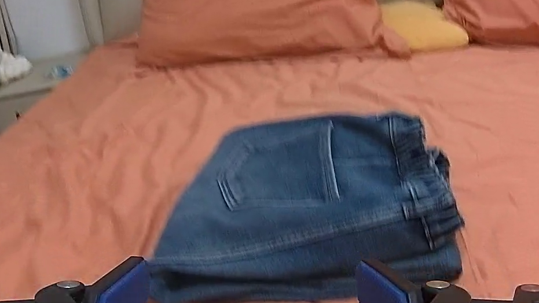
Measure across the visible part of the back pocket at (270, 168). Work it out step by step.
Real span ≈ 13.4 cm
Edge pixels: (219, 174), (332, 162)
Span in the image = √((332 - 219)² + (174 - 162)²) = 114 px
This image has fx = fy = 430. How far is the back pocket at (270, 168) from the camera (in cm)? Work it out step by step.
Depth = focal length · real span / span in the image = 430 · 13.4 / 114 = 50.5 cm
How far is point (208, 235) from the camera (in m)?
0.416
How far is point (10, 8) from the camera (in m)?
1.478
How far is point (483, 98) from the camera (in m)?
0.683
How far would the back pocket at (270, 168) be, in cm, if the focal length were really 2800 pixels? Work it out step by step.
Depth = focal length · real span / span in the image = 2800 · 13.4 / 114 = 329.1 cm
